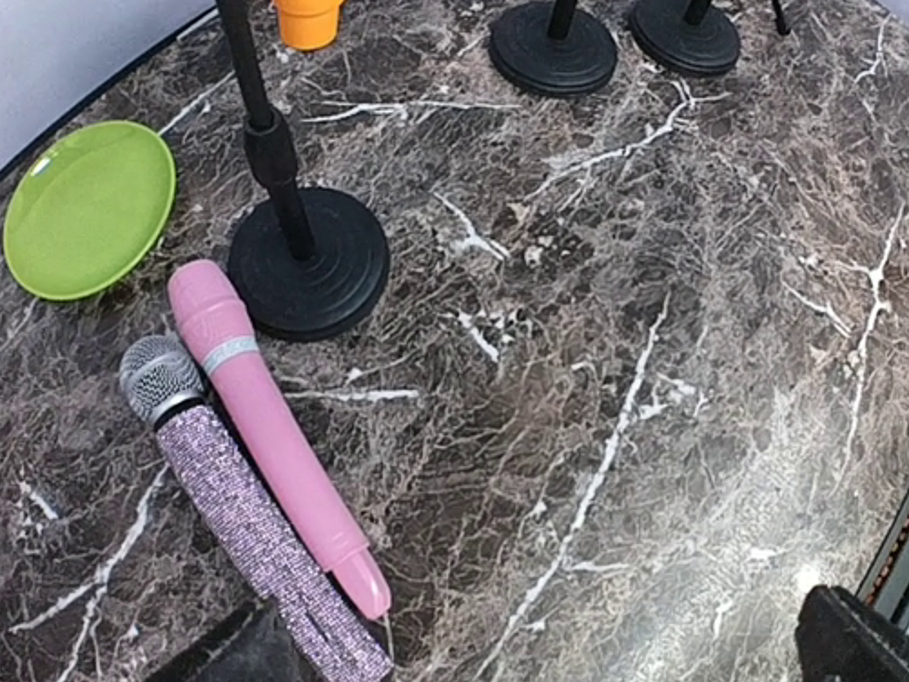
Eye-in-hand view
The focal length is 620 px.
**Question:** The purple glitter microphone would end up on which side, right or left, if the picture were turned through 180°?
**Answer:** right

**Question:** Suppose the purple glitter microphone stays put and the gripper edges left from the camera's view. Does the gap between them shrink?
**Answer:** yes

